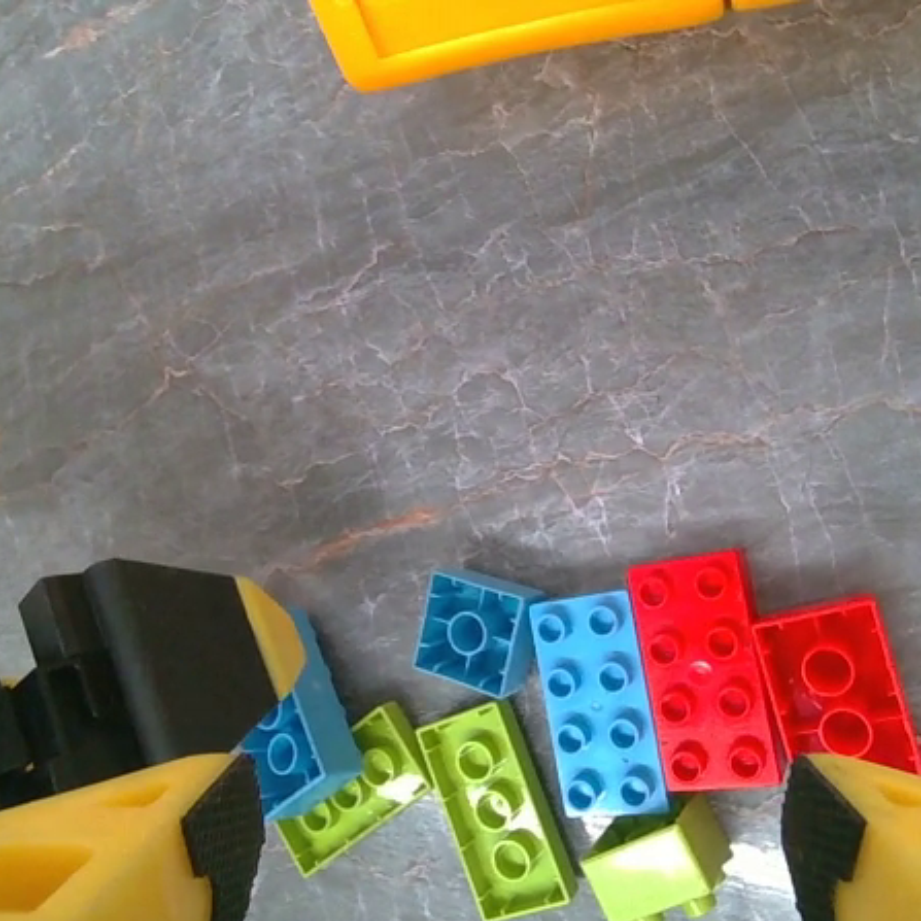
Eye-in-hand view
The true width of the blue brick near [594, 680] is 3.0 cm.
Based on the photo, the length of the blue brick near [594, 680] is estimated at 6.2 cm.
